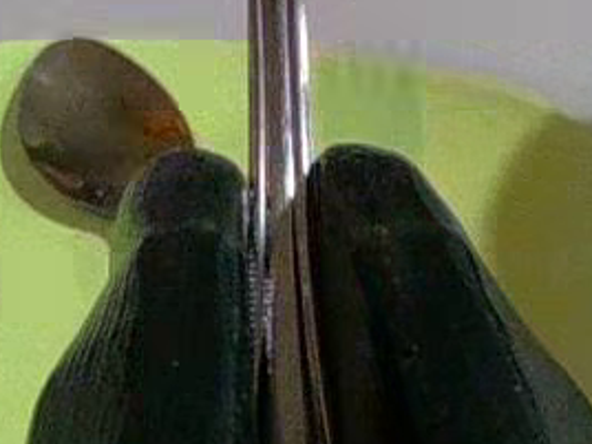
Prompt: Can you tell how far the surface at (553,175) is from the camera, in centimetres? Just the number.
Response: 22.2

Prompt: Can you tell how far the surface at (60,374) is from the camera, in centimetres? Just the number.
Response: 7.1

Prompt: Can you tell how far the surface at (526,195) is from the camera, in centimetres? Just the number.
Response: 21.8

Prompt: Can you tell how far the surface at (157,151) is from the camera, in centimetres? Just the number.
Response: 21.2

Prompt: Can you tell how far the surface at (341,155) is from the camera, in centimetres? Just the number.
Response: 9.6

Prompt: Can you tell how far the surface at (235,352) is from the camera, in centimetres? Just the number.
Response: 6.7

